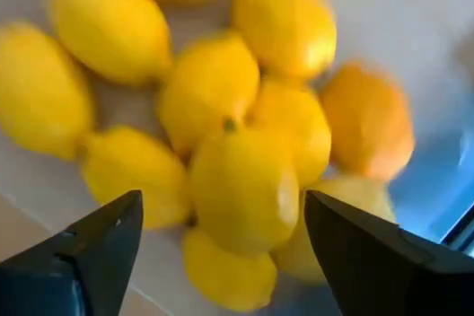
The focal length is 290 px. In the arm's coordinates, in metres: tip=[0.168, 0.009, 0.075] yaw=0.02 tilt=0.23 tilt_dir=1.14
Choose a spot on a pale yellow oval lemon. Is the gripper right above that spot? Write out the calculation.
Pale yellow oval lemon: at (109, 25)
Spot straight below the gripper: (215, 182)
Error right in the image ≈ -0.050 m
Error up in the image ≈ 0.074 m
Image right, in the arm's axes = (cos(yaw), sin(yaw)) = (cos(0.02), sin(0.02)) = (1.000, 0.020)
Image up, in the arm's axes = (-sin(yaw), cos(yaw)) = (-0.020, 1.000)
Move = error right · image right + error up · image up = -0.050 · (1.000, 0.020) + 0.074 · (-0.020, 1.000) = (-0.051, 0.073) m
Goal = tip + move = (0.168, 0.009) + (-0.051, 0.073) = (0.117, 0.082) m
Length of the move = √((-0.051)² + 0.073²) = 0.089 m
Lined up (within 0.02 m)? 0.089 ≥ 0.02, so no
